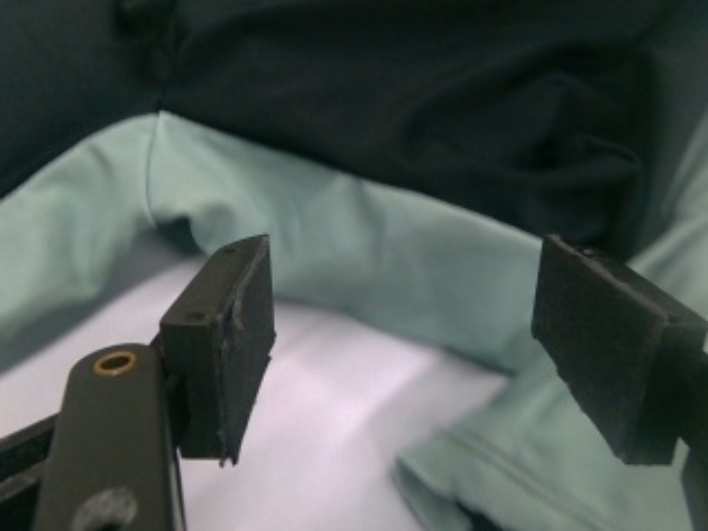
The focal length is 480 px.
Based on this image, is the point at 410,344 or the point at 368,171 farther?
the point at 410,344

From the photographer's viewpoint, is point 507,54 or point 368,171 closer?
point 368,171

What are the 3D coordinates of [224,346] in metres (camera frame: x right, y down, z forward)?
(-0.020, 0.012, 0.072)

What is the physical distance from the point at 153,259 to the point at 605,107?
0.551 ft

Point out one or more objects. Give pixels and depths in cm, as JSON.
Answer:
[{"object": "garment", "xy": [363, 233], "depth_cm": 13.5}]

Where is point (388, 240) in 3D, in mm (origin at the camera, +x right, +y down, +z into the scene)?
(10, -7, 135)

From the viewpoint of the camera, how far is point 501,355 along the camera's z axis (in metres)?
0.161

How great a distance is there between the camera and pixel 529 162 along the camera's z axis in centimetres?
15.4

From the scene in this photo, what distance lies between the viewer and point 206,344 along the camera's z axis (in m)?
0.070

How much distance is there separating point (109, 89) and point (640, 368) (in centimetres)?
16.1

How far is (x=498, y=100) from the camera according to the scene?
16.3 cm

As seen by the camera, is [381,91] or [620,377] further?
[381,91]

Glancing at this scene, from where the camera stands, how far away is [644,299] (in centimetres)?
7.2

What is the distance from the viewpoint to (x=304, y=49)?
15.7 centimetres

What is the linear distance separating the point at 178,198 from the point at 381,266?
2.41 inches

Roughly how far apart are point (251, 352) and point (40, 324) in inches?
3.35

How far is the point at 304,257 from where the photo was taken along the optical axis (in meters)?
0.141

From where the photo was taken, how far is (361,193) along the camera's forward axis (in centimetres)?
13.1
